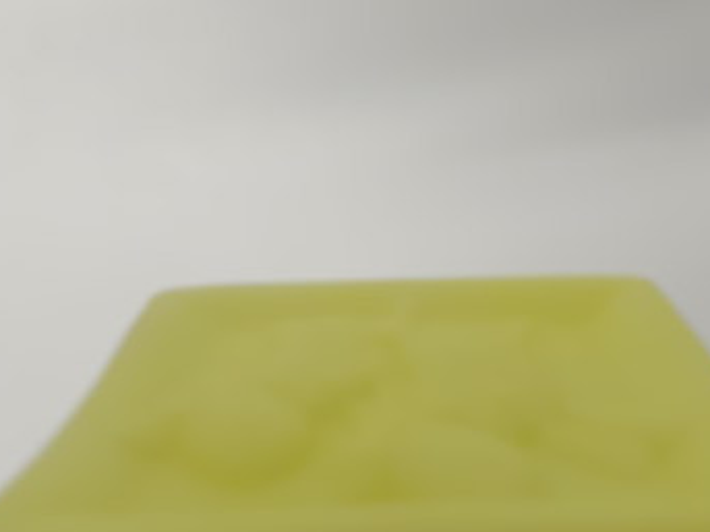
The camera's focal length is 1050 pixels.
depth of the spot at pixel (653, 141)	35 centimetres
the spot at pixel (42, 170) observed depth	37 centimetres
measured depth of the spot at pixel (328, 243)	37 centimetres
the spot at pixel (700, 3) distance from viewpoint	34 centimetres
